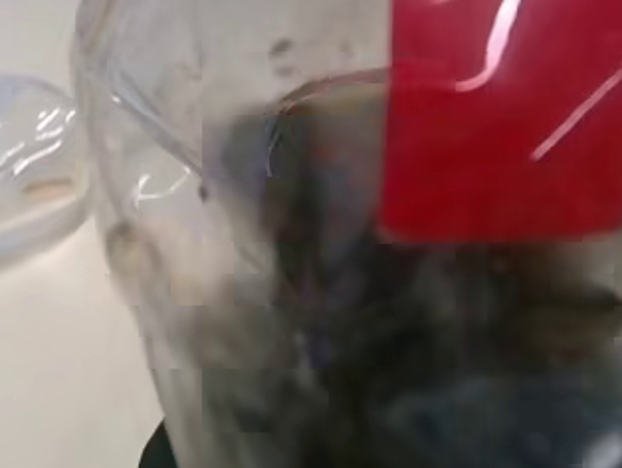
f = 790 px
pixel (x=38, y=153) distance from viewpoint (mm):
356
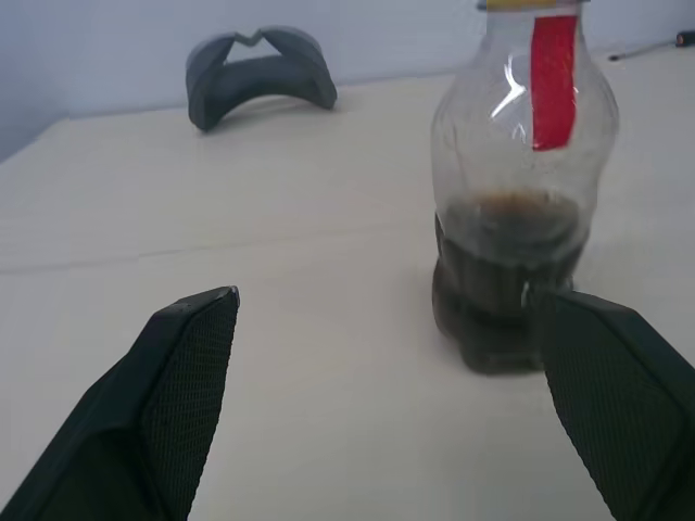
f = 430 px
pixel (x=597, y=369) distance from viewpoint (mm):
74
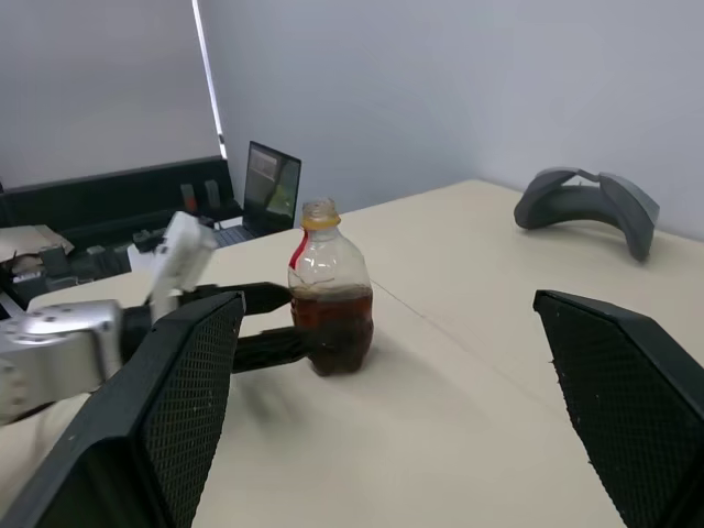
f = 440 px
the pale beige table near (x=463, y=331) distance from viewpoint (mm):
418
